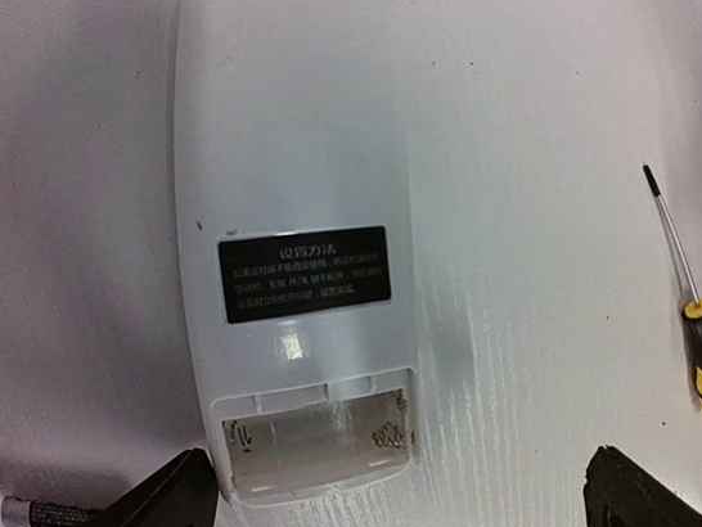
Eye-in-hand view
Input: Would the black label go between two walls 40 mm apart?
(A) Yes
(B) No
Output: A
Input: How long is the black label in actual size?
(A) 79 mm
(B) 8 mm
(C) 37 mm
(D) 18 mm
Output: C
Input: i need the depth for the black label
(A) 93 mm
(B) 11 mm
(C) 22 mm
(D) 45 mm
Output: A
